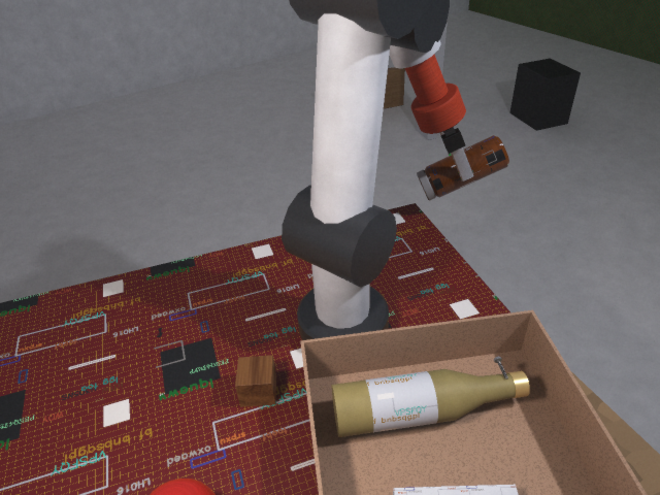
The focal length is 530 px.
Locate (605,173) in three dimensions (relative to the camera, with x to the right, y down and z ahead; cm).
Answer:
(127.6, -34.1, 243.2)

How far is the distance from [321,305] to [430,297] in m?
0.192

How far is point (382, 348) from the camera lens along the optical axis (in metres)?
0.674

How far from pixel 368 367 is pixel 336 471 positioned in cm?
14.6

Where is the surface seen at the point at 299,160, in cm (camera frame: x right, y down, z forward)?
(-15.4, -44.2, 266.4)

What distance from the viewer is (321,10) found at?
51.2 cm

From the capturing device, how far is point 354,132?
559mm

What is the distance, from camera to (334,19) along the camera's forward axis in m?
0.507

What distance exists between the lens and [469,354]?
706mm

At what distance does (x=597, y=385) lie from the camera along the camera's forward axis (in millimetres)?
1533

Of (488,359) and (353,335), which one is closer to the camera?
(353,335)

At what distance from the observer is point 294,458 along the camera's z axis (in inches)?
24.01

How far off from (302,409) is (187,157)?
2.304m

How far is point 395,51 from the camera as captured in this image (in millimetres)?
767

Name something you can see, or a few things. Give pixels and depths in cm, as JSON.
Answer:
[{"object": "cube", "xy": [256, 381], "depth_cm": 64.4}, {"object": "bottle", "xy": [418, 399], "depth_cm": 59.7}, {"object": "jar", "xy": [480, 164], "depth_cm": 89.0}]

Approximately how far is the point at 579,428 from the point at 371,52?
465 mm

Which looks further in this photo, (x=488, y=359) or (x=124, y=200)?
(x=124, y=200)

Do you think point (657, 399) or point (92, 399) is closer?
point (92, 399)
